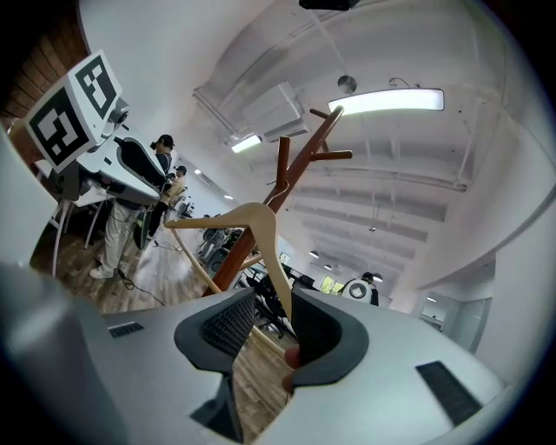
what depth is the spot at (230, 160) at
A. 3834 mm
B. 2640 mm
A. 3834 mm
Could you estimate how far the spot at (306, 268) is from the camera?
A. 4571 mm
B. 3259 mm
A. 4571 mm
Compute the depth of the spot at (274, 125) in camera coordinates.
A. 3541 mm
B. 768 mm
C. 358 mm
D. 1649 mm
D. 1649 mm
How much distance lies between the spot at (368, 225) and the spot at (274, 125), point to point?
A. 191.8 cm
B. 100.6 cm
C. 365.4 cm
C. 365.4 cm
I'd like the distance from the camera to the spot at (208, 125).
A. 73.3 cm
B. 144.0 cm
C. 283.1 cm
C. 283.1 cm
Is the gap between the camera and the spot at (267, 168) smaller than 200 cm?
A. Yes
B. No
B. No
